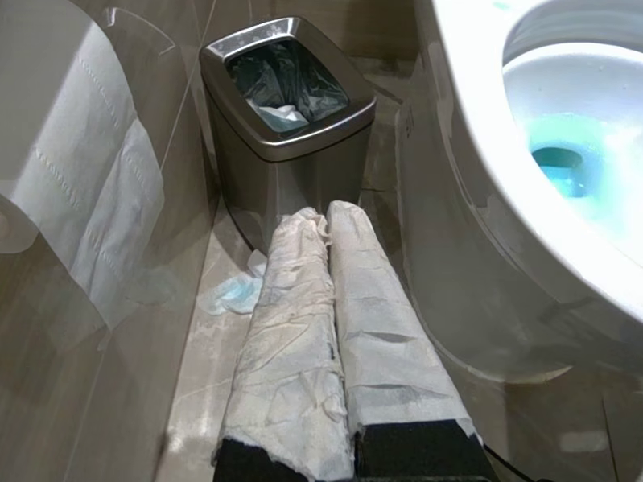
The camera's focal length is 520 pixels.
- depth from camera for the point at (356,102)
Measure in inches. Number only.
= 26.0
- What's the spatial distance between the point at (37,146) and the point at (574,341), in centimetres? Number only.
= 44.0
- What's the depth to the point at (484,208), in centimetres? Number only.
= 46.6
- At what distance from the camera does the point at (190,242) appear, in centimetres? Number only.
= 77.8
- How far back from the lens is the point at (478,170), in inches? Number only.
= 18.3
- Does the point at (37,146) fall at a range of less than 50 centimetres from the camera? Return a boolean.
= True
